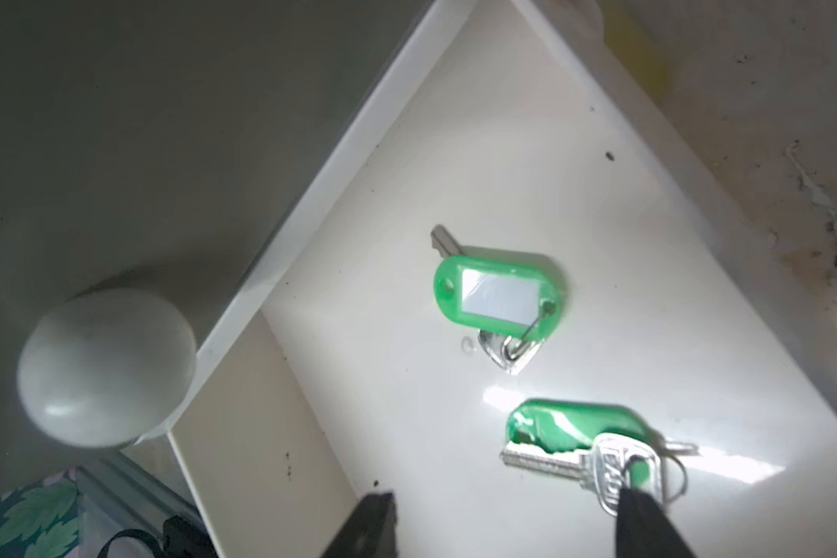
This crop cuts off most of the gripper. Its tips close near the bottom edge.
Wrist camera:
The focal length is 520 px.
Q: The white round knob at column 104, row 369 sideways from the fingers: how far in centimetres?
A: My estimate is 7.0 centimeters to the left.
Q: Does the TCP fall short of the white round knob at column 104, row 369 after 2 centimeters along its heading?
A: No
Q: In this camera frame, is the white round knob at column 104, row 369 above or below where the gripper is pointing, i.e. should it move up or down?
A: Camera frame says up.
